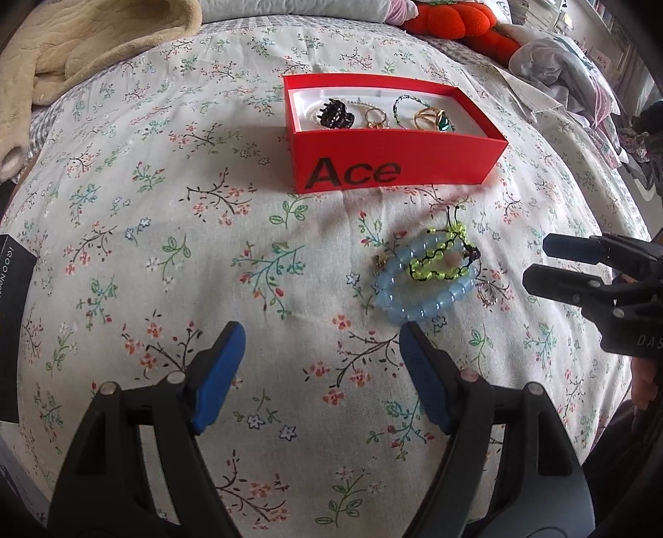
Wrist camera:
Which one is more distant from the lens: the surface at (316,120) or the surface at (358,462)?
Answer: The surface at (316,120)
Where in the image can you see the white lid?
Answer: I can't tell, because I don't see any white lid.
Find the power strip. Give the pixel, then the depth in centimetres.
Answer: I can't find the power strip in this picture.
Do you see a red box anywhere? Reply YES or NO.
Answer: YES
